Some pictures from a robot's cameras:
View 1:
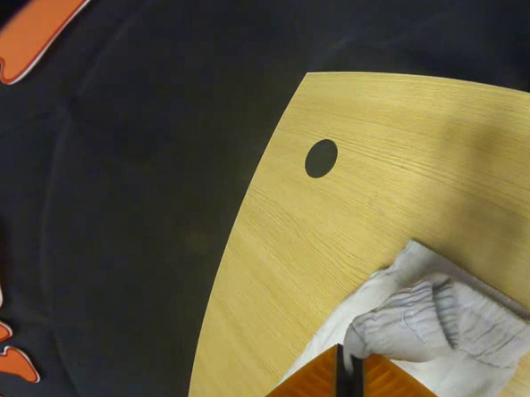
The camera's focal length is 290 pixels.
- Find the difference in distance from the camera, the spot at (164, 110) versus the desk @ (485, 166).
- roughly 15.7cm
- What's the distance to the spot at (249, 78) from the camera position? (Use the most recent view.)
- roughly 38.5cm
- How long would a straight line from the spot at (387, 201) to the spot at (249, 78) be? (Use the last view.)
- roughly 28.0cm
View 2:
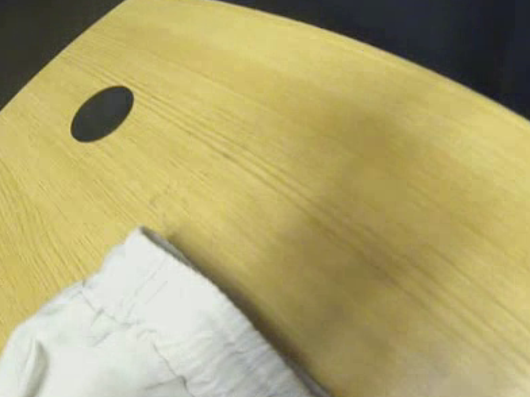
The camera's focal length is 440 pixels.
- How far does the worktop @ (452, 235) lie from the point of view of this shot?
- roughly 18.1cm
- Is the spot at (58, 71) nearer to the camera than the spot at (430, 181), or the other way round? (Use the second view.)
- the spot at (430, 181)
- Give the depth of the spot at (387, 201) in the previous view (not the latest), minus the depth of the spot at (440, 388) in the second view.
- 10.6cm
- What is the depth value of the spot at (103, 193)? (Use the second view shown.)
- roughly 25.4cm
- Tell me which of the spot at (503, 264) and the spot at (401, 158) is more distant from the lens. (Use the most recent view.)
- the spot at (401, 158)
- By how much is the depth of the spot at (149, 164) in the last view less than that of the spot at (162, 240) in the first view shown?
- 15.1cm
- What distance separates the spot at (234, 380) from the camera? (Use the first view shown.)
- roughly 38.1cm
